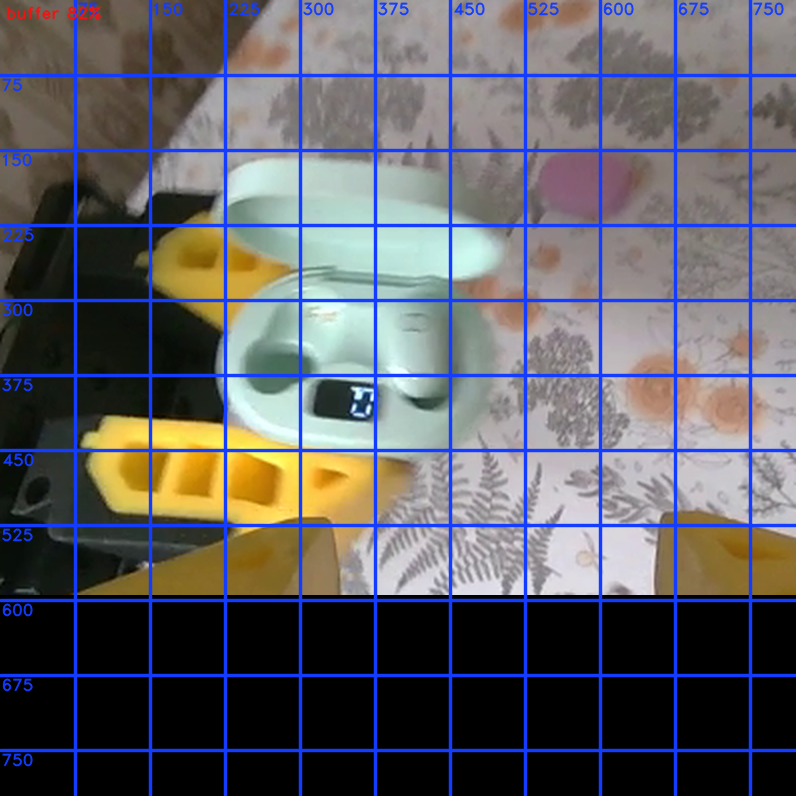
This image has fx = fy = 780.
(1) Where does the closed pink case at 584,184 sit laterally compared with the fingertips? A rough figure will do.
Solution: 6 cm right
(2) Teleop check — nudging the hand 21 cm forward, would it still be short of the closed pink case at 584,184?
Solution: yes
